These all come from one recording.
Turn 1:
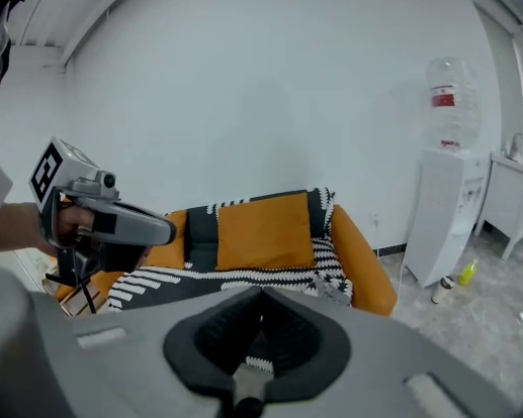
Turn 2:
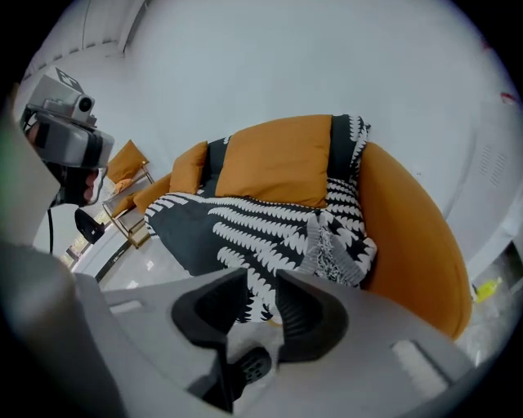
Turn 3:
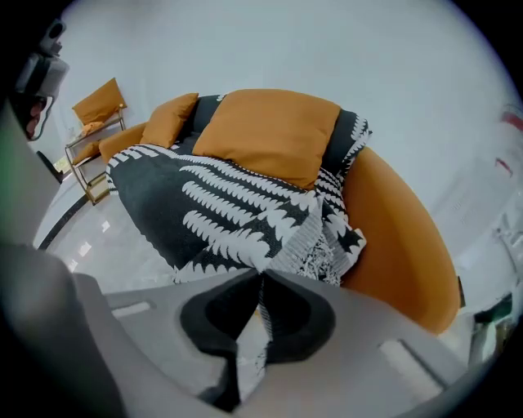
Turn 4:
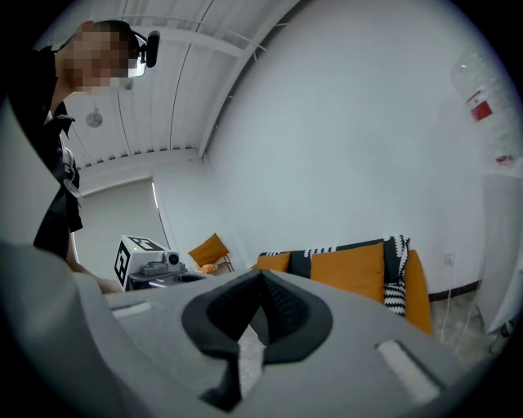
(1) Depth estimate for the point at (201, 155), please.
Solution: ~225.4 centimeters
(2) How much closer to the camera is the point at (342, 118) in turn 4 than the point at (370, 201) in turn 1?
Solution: 22.7 centimeters
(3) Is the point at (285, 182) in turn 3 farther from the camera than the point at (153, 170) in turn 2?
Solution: no
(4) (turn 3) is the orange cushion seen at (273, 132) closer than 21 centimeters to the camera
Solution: no
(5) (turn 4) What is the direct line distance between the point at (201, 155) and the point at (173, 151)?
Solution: ~57.7 centimeters
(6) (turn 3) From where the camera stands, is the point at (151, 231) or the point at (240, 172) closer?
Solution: the point at (151, 231)
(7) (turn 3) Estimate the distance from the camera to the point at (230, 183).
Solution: ~34.3 centimeters
